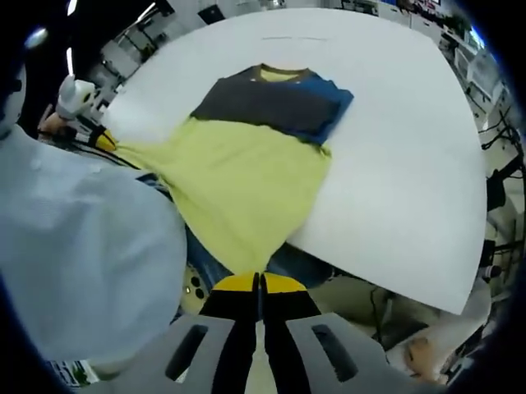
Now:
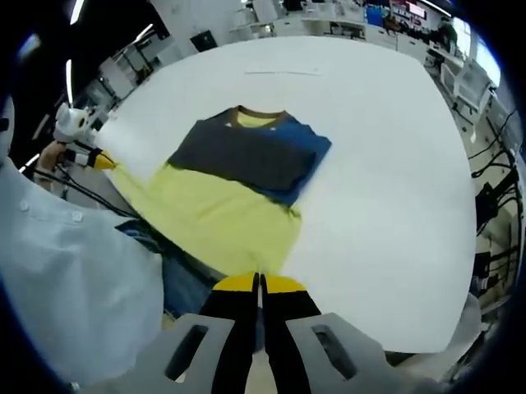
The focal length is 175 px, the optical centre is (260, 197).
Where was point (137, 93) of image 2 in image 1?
[147, 67]
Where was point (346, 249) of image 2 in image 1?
[374, 186]
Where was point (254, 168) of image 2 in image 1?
[282, 114]
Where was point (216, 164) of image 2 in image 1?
[243, 112]
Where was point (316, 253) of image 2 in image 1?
[346, 188]
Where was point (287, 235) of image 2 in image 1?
[318, 171]
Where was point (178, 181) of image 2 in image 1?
[203, 131]
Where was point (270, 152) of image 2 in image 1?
[297, 100]
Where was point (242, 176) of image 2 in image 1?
[271, 120]
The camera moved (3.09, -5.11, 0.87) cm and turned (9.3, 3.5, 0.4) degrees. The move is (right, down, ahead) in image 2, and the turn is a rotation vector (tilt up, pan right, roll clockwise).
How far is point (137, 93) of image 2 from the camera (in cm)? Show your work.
Match in image 1: (147, 67)
Lens distortion: too large to triangulate
Depth ≈ 109.0 cm
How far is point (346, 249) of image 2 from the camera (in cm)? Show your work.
Match in image 1: (374, 186)
Lens distortion: too large to triangulate
Depth ≈ 20.5 cm
